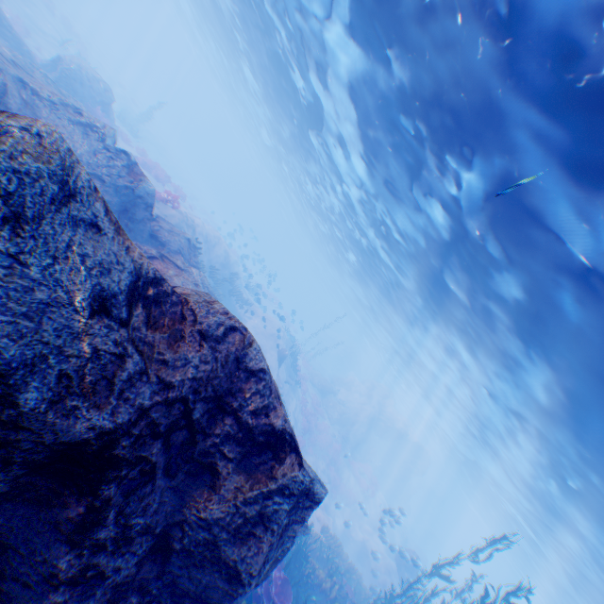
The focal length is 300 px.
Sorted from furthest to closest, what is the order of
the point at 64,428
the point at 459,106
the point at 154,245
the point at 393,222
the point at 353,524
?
the point at 353,524 > the point at 393,222 > the point at 154,245 > the point at 459,106 > the point at 64,428

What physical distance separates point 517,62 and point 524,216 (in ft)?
12.0

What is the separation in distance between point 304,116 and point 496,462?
1184 inches

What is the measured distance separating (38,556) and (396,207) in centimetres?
1599

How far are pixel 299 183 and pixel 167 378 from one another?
35.3 m

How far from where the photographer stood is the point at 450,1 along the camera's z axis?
681 cm

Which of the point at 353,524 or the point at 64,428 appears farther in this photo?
the point at 353,524

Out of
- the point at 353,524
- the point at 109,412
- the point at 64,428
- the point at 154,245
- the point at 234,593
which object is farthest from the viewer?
the point at 353,524

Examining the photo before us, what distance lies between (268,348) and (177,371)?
71.7 feet

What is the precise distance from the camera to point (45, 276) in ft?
6.77

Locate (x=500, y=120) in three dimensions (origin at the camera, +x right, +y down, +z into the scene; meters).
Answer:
(4.81, -4.39, 7.30)

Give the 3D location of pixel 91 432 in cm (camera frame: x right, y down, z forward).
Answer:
(-156, 97, 224)

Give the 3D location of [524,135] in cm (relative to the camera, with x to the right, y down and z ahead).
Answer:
(513, -384, 697)

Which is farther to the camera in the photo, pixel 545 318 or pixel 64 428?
pixel 545 318

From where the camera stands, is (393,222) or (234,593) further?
(393,222)

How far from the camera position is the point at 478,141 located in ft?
27.1

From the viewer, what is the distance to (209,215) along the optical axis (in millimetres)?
46844

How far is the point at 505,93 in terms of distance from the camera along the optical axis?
6.84 meters

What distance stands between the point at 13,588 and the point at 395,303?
2543 centimetres

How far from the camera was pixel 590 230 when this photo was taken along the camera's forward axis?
22.3 feet

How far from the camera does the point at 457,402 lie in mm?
25141

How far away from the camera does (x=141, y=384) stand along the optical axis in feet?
8.64

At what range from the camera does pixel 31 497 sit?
2.29 m
